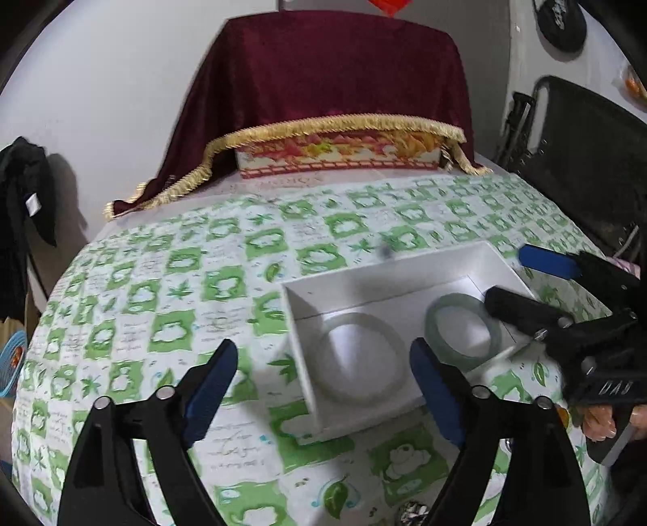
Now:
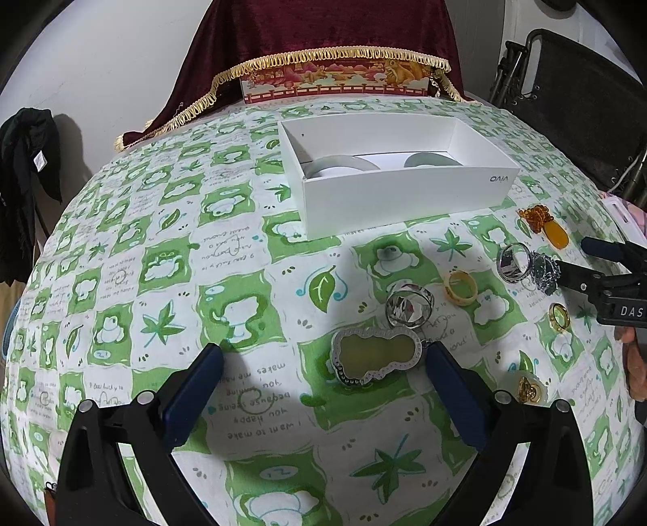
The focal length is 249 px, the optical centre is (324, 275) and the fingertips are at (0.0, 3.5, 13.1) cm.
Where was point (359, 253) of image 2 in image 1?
[372, 457]
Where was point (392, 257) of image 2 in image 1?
[404, 458]
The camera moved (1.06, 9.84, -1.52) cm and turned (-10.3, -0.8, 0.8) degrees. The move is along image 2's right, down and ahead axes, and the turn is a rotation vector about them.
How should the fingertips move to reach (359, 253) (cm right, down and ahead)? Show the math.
In image 1: (372, 457)
Lens distortion: too large to triangulate
Estimated depth ≈ 14.9 cm
Right of the camera = (x − centre x) × depth ÷ focal length = (359 − 324) × 14.9 ÷ 249 = 2.1 cm
Down from the camera = (y − centre y) × depth ÷ focal length = (253 − 275) × 14.9 ÷ 249 = -1.3 cm
Offset = (right, down, depth) − fingertips = (2.1, -1.3, 14.9) − (0.0, 3.5, 13.1) = (2.1, -4.8, 1.8) cm
Would closing now pinch that exact spot? no
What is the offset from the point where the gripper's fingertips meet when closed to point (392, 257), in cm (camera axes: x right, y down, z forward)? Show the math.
In image 1: (404, 458)
Lens distortion: too large to triangulate
Estimated depth ≈ 14.7 cm
Right of the camera = (x − centre x) × depth ÷ focal length = (392 − 324) × 14.7 ÷ 249 = 4.0 cm
Down from the camera = (y − centre y) × depth ÷ focal length = (257 − 275) × 14.7 ÷ 249 = -1.1 cm
Offset = (right, down, depth) − fingertips = (4.0, -1.1, 14.7) − (0.0, 3.5, 13.1) = (4.0, -4.6, 1.6) cm
Would closing now pinch that exact spot? no
